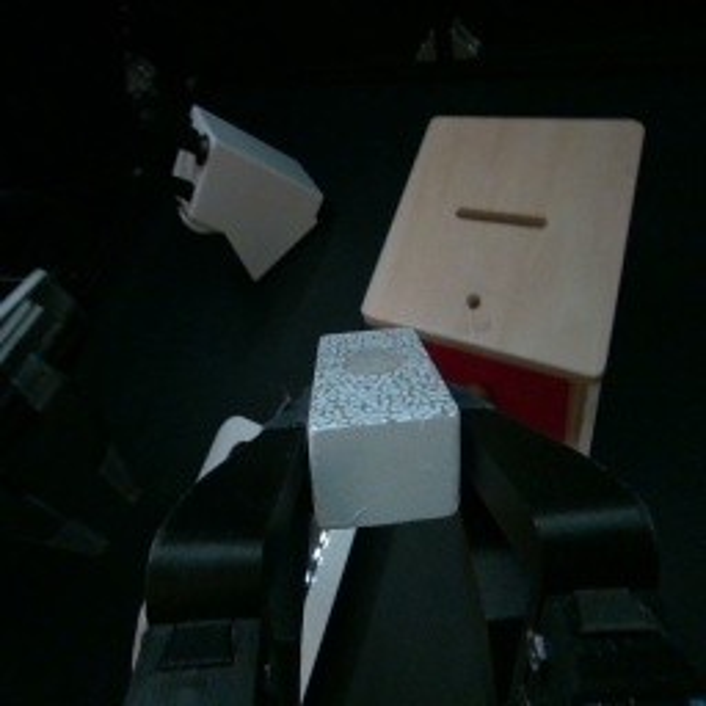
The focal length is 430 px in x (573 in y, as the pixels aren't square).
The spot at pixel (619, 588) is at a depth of 7.2 centimeters.
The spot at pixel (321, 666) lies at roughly 33.4 centimeters from the camera.
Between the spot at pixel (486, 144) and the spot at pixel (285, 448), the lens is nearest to the spot at pixel (285, 448).
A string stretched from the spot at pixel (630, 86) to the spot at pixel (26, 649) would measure 76.8 centimeters.
